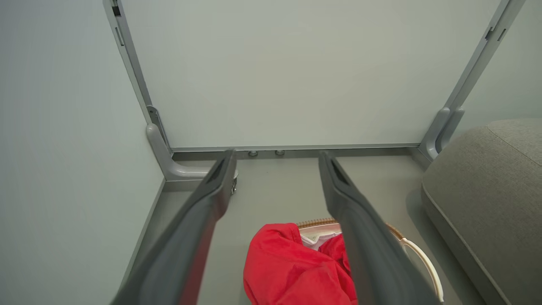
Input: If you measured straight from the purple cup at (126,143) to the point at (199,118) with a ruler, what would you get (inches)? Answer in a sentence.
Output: I can't tell, because I don't see any purple cup.
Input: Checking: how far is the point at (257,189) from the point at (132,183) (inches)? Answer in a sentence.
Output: The vector from the point at (257,189) to the point at (132,183) has a length of 14.0 inches.
